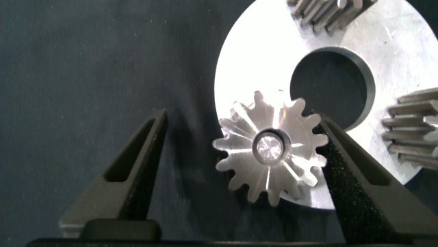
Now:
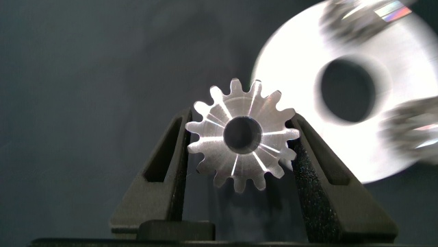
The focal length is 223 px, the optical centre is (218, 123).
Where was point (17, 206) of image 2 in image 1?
out of view
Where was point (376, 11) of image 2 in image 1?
out of view
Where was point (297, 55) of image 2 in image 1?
[254, 48]
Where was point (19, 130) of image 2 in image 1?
out of view
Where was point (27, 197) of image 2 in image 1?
out of view
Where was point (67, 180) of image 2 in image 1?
out of view
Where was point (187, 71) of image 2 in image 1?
[115, 69]
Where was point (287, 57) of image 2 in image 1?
[241, 50]
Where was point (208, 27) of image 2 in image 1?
[141, 11]
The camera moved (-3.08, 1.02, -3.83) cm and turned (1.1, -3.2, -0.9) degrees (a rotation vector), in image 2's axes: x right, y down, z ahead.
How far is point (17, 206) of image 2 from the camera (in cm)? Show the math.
Same point in image 1: out of view, so can't triangulate
Depth by eye ≈ 17.8 cm
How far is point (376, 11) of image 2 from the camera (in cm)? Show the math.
Same point in image 1: out of view, so can't triangulate
Depth by eye ≈ 15.1 cm
